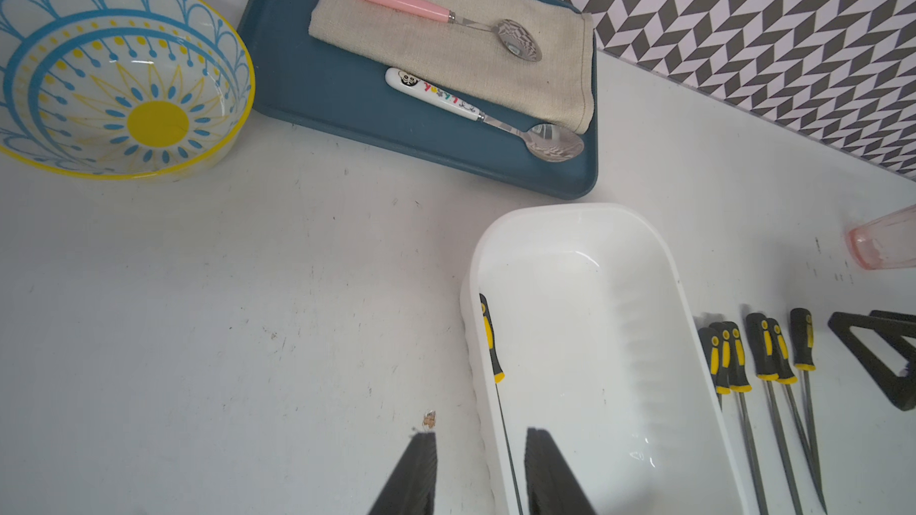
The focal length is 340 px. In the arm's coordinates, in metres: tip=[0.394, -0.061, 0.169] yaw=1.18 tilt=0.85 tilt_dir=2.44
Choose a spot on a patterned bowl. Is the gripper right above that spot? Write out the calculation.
Patterned bowl: at (100, 72)
Spot straight below the gripper: (384, 394)
Error right in the image ~ -0.202 m
Error up in the image ~ 0.195 m
Image right, in the arm's axes = (cos(yaw), sin(yaw)) = (cos(1.18), sin(1.18)) = (0.381, 0.925)
Image up, in the arm's axes = (-sin(yaw), cos(yaw)) = (-0.925, 0.381)
Move = error right * image right + error up * image up = -0.202 * (0.381, 0.925) + 0.195 * (-0.925, 0.381) = (-0.257, -0.113) m
Goal = tip + move = (0.394, -0.061) + (-0.257, -0.113) = (0.137, -0.174) m
Distance to move = sqrt((-0.257)**2 + (-0.113)**2) = 0.281 m
Lined up (within 0.02 m)? 0.281 >= 0.02, so no
